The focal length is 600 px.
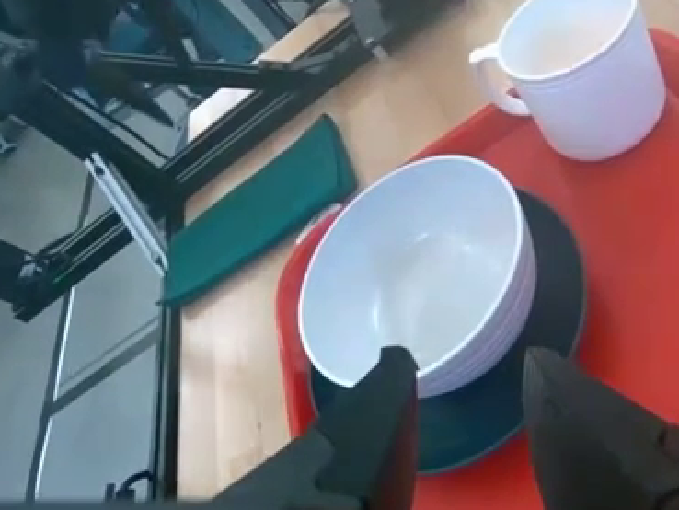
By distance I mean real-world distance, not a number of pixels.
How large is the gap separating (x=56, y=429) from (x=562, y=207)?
2407 mm

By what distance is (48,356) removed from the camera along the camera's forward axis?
270.7 centimetres

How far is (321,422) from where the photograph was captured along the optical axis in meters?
0.075

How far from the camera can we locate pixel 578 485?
78 millimetres

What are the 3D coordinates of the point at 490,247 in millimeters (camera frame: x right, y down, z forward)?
(92, -5, 355)

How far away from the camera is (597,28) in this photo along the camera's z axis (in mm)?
341

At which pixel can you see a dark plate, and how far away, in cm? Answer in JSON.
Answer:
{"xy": [554, 310], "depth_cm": 31.6}

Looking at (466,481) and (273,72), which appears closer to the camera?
(466,481)

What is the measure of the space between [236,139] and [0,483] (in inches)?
88.32

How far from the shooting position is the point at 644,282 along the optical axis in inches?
12.71

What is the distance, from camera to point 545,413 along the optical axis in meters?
0.092

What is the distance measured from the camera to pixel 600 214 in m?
0.366

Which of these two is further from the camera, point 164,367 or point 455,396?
point 164,367

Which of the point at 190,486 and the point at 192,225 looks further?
the point at 192,225

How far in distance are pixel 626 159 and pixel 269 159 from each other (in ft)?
1.324

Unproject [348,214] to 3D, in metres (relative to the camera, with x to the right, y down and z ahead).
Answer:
(0.007, -0.026, 0.398)

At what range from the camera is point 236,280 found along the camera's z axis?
0.597 meters

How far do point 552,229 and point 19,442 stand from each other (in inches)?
103.02
